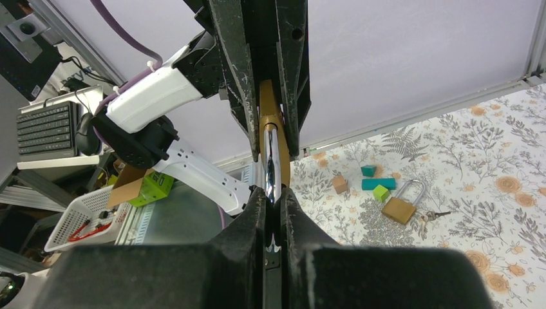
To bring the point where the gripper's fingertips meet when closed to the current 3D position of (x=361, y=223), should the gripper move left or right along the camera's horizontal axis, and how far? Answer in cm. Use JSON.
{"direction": "right", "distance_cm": 19.3}

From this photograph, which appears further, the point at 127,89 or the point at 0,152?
the point at 0,152

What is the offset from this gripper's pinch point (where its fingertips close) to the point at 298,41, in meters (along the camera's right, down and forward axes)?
(0.016, -0.097, 0.040)

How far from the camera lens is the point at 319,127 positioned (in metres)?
0.87

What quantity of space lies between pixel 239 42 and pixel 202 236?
688 millimetres

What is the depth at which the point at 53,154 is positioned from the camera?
75.4 centimetres

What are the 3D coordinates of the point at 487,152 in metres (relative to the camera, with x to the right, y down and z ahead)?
(0.472, -0.011, 0.613)

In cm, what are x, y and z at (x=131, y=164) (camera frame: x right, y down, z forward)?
(-25.2, 1.2, 48.5)

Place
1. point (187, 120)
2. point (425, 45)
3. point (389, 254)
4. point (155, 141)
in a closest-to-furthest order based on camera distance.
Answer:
point (389, 254) < point (155, 141) < point (425, 45) < point (187, 120)

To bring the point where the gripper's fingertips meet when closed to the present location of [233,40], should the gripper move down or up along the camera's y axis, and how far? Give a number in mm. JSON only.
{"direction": "up", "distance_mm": 97}

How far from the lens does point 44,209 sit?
6.841 feet

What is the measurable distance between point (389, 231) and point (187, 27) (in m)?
0.64

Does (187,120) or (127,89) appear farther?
(187,120)

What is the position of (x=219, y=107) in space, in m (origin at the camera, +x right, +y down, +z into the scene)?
(-0.164, -0.147, 0.812)

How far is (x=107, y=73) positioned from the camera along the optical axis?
699 millimetres

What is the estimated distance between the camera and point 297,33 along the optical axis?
19.1 centimetres

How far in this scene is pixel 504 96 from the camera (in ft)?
2.27

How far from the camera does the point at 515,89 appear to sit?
2.315 feet

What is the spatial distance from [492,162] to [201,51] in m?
0.63

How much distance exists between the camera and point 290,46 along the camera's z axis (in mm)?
188

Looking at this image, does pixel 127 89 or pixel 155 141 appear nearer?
pixel 127 89

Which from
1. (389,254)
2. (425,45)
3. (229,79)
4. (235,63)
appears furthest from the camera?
(425,45)

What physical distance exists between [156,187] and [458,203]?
838mm

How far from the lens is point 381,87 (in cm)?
77.0

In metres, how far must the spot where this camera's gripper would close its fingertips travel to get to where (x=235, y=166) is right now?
0.79

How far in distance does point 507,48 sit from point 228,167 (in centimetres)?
84.1

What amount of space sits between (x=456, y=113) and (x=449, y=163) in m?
0.17
